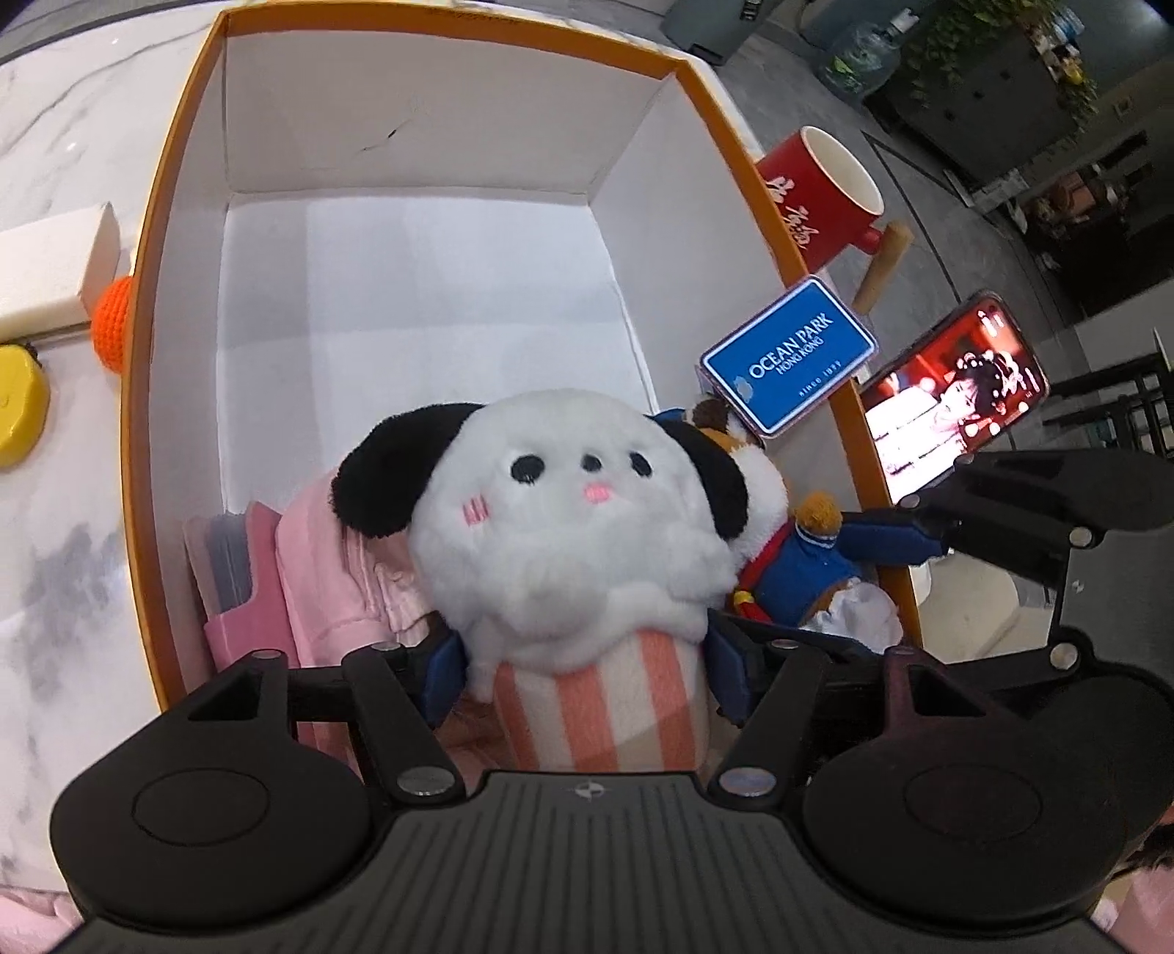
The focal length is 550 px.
Can I get the width of the white plush located at (544, 571)? In m, please. Round it.
=> 0.07 metres.
Now find how far the orange-rimmed white box located at (401, 207) is from the white plush located at (544, 571). In m, please. Round it.
=> 0.23 metres.
